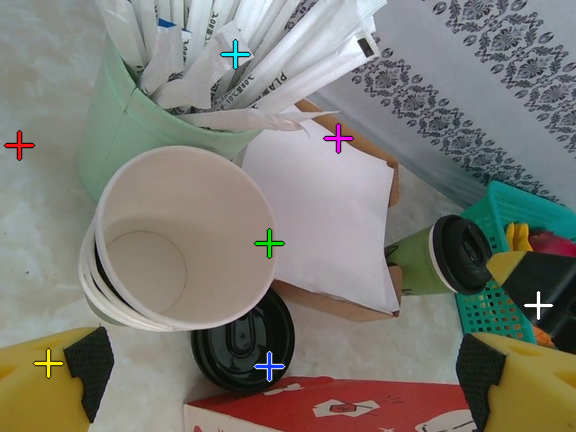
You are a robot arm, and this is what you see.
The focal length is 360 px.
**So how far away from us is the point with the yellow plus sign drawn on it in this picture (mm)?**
72 mm from the camera.

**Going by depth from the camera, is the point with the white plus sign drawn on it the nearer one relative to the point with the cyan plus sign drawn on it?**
no

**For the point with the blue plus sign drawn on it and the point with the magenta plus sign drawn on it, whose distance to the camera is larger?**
The point with the magenta plus sign drawn on it lies farther out.

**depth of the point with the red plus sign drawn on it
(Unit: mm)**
Maybe 275 mm.

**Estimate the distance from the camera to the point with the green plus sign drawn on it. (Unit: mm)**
190 mm or so.

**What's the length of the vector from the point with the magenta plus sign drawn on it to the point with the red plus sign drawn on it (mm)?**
The distance is about 315 mm.

